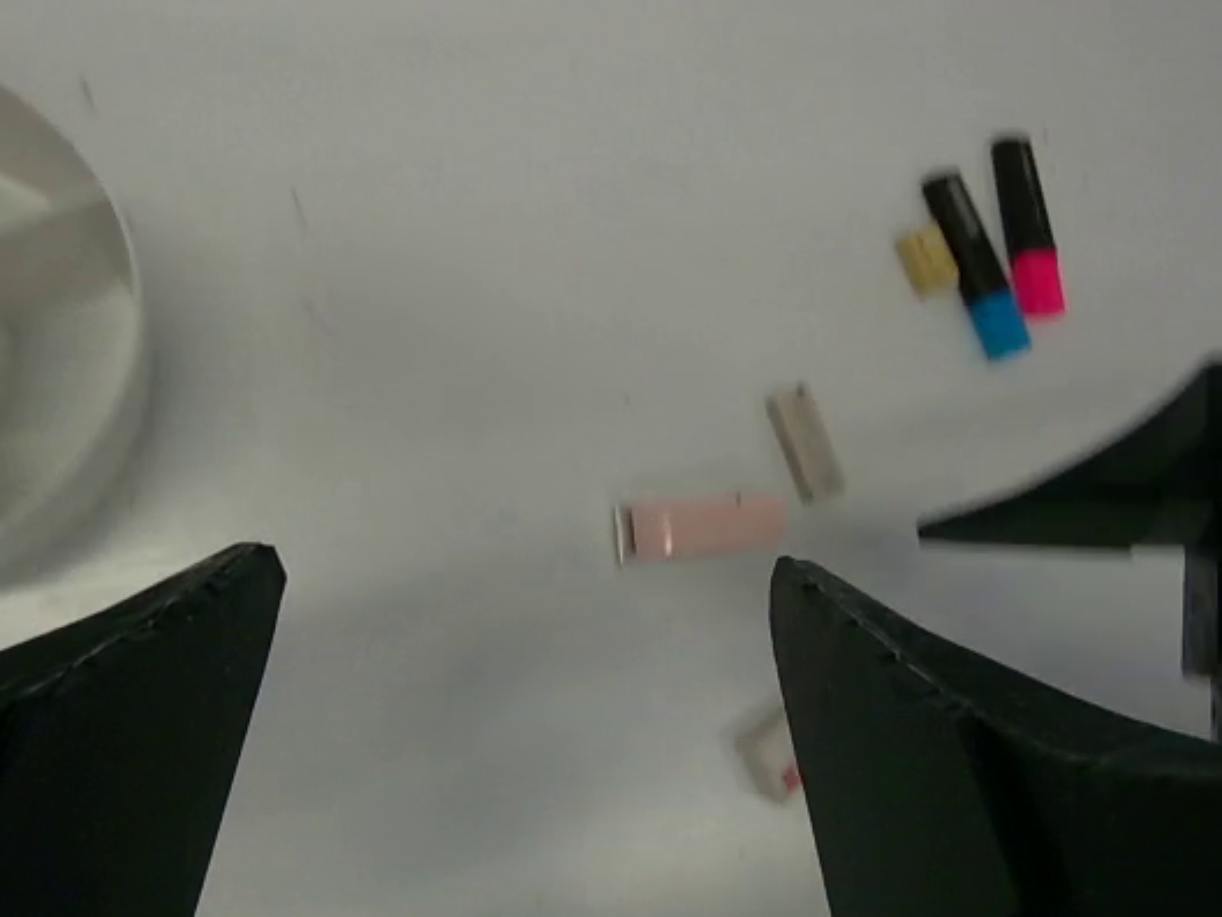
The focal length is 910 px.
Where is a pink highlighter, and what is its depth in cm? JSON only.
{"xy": [1014, 172], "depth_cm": 50.4}
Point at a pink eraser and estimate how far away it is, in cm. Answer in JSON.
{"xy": [660, 529], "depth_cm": 37.1}
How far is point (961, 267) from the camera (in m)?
0.482
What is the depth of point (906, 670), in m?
0.093
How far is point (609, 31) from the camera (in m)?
0.436
